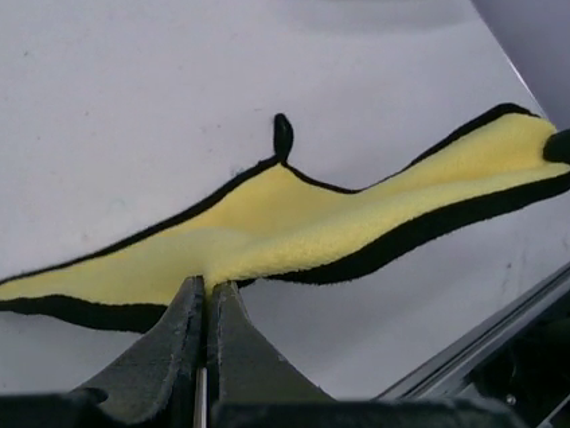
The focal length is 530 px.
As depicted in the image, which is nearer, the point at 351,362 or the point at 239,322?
the point at 239,322

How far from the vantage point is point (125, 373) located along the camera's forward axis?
8.1cm

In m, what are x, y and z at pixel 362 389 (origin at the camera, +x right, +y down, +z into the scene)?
(0.063, 0.144, 0.441)

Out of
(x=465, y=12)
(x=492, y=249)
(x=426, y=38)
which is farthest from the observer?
(x=465, y=12)

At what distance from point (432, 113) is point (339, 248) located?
481 millimetres

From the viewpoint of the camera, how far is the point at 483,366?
0.499 m

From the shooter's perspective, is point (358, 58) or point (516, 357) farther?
point (358, 58)

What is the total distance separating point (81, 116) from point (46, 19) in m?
0.097

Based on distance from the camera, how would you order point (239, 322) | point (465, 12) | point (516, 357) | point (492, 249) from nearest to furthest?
point (239, 322), point (516, 357), point (492, 249), point (465, 12)

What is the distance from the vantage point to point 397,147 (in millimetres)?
558

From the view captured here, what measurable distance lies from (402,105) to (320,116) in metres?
0.113

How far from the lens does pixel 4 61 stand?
0.397 m

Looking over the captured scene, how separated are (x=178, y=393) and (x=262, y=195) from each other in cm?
38.4

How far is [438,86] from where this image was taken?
24.54 inches

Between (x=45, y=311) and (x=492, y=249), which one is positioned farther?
(x=492, y=249)

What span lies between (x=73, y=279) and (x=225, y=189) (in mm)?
148

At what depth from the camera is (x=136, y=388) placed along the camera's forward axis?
74 millimetres

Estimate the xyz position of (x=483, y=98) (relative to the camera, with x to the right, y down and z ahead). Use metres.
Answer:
(0.240, -0.140, 0.652)

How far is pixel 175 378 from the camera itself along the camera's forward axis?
3.12 inches

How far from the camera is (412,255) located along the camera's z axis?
51.6 cm

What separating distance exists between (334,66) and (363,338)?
0.922ft

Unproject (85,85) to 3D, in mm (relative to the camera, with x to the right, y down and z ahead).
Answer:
(-167, -107, 422)

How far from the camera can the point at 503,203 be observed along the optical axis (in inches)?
9.69
